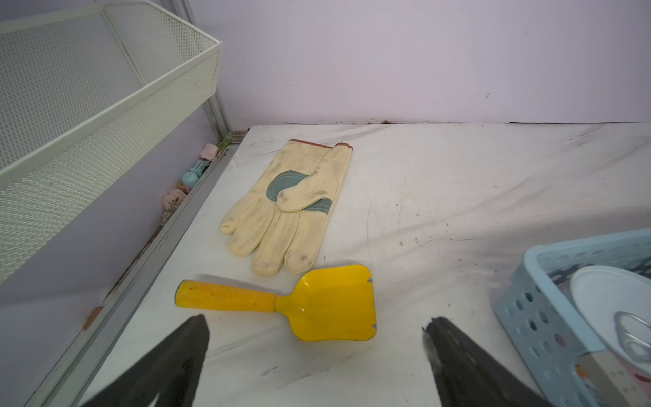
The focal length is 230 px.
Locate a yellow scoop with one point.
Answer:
(327, 303)

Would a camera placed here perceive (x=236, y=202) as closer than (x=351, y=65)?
Yes

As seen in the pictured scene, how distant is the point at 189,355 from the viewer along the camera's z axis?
0.082 m

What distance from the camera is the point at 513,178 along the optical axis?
341 millimetres

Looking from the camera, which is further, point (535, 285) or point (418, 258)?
point (418, 258)

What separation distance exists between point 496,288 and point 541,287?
0.310ft

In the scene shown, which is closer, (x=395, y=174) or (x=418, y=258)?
(x=418, y=258)

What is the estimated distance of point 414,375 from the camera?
19.4 centimetres

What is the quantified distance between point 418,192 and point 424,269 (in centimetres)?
12.1

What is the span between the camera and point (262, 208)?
323 mm

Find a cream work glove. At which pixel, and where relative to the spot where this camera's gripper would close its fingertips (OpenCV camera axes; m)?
(292, 208), offset (-0.039, -0.041, 0.219)

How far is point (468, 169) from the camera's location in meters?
0.364

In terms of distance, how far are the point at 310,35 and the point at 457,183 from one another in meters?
0.338

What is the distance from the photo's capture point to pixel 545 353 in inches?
6.55

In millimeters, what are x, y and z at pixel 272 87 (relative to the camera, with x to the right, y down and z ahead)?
(-98, -217, 470)

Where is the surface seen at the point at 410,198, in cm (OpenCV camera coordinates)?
(13.1, -0.2, 33.2)

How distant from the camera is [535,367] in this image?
0.585ft

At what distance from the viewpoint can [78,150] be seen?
0.145 m

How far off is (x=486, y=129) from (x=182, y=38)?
510mm
